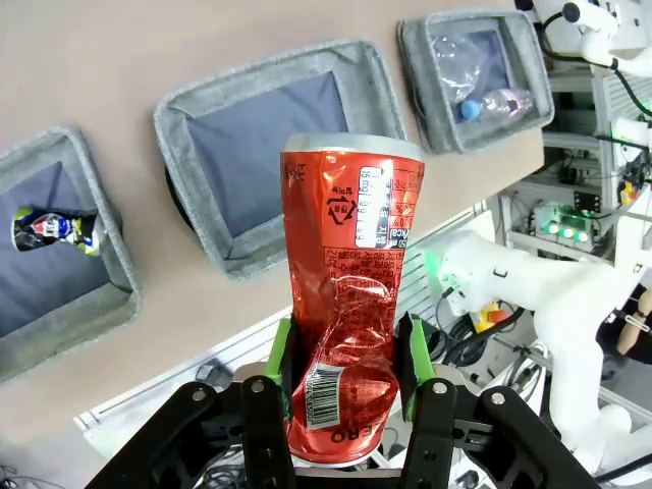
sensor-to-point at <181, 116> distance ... 38.5cm
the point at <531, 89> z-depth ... 59.3cm
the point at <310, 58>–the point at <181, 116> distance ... 17.8cm
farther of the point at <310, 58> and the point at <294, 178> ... the point at <310, 58>
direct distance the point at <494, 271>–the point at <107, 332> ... 72.9cm
